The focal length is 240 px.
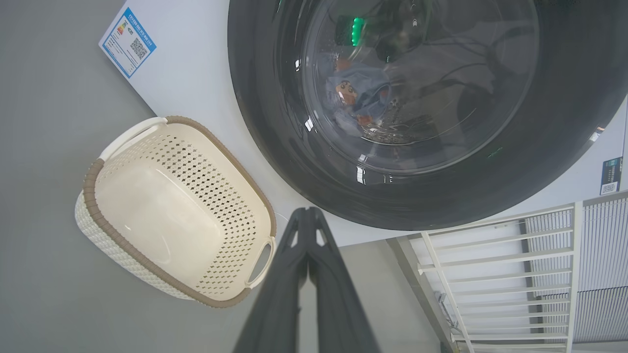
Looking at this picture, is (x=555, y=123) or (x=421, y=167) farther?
(x=421, y=167)

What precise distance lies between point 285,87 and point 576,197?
1.444 feet

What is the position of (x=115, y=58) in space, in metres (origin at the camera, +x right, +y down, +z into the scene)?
(-0.334, -0.189, 0.385)

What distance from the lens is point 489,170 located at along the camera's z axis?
0.31m

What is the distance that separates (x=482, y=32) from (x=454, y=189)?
196mm

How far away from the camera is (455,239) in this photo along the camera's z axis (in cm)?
125.1

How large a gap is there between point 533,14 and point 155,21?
46.7 centimetres

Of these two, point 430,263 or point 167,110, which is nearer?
point 167,110

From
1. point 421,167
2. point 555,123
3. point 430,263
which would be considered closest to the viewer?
point 555,123

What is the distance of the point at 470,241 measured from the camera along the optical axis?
4.041 ft

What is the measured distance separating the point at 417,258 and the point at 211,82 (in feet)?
4.77

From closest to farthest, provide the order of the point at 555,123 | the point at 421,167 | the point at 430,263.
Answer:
the point at 555,123 → the point at 421,167 → the point at 430,263

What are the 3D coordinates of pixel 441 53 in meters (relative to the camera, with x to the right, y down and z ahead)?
(0.156, -0.143, 0.287)

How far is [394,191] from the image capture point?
36.5 centimetres

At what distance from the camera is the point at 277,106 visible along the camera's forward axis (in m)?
0.33

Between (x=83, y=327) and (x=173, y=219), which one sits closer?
(x=83, y=327)

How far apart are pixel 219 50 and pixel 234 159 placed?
177mm

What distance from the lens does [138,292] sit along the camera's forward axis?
13.64 inches

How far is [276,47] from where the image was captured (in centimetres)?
28.9

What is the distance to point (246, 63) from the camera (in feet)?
0.99

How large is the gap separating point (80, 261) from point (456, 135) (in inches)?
21.10

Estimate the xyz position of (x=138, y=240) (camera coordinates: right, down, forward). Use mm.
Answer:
(-288, 116, 383)

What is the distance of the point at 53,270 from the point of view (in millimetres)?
277
